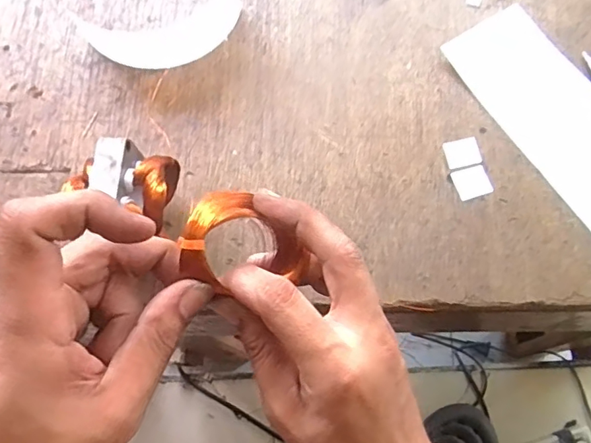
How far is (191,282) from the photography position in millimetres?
237

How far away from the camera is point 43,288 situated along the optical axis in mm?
191

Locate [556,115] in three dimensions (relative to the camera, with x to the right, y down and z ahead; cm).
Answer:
(17.9, -7.3, 33.0)

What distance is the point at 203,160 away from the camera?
341 millimetres

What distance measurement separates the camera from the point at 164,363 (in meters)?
0.226

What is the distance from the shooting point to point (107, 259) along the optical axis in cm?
22.9

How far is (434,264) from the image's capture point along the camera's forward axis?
0.305 m

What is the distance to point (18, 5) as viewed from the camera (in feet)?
1.278

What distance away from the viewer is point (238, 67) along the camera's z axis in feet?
1.191

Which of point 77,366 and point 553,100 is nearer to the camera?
point 77,366

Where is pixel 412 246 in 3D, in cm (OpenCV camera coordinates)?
(7.4, 1.6, 31.0)

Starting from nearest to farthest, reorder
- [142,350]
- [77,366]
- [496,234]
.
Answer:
[77,366]
[142,350]
[496,234]

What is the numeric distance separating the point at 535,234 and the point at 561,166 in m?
0.052

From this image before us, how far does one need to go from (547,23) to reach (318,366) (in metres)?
0.303

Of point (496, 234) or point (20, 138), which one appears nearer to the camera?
point (496, 234)

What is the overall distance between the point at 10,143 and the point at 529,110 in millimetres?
345

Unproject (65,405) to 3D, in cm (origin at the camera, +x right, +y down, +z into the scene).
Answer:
(-8.5, 6.9, 20.0)

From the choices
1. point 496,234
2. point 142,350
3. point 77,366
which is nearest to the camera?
point 77,366

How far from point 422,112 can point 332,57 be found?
7.6 centimetres

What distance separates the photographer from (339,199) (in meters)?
0.325

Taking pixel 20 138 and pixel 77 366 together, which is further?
pixel 20 138

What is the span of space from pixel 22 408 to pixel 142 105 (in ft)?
0.721

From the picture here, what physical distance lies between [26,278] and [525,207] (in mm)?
272
